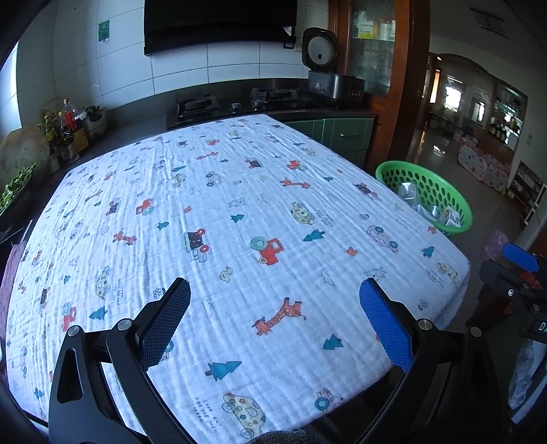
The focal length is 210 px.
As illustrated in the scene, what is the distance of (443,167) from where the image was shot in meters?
2.400

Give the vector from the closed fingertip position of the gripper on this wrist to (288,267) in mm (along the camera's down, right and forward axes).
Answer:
(17, 14, 96)

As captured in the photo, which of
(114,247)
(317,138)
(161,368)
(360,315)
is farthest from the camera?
(317,138)

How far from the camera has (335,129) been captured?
38.79 inches

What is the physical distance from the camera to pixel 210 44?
2.792 ft

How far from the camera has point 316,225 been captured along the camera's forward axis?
0.277 meters

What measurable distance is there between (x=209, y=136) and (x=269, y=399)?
0.591 m

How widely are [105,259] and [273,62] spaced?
1.397 meters

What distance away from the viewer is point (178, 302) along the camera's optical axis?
3.67 inches

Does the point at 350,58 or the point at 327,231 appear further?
the point at 350,58

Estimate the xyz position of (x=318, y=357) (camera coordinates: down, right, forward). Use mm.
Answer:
(119, 37, 153)

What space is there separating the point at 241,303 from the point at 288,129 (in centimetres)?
53.2

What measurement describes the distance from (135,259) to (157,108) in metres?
1.119

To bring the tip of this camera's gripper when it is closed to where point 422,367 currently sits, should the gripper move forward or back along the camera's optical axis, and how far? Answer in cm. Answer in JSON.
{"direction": "back", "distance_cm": 8.9}

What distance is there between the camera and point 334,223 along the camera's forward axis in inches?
11.07

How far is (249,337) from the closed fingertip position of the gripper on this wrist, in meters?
0.082

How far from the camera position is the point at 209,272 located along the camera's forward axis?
0.219 meters

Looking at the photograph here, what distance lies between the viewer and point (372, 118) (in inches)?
40.96

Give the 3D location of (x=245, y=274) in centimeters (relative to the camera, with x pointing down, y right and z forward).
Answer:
(5.7, -3.2, 21.9)

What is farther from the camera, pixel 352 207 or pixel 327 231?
pixel 352 207

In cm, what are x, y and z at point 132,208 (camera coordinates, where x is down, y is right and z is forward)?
(-2.1, -24.6, 30.2)

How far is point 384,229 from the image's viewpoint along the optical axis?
272mm

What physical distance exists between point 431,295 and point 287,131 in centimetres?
53.5

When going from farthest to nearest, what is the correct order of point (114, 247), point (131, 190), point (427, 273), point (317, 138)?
point (317, 138) → point (131, 190) → point (114, 247) → point (427, 273)

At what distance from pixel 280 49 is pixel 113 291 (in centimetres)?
147.9

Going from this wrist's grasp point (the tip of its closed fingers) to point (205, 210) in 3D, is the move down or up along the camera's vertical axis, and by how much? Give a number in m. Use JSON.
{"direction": "up", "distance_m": 0.049}

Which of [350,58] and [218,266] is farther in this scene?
[350,58]
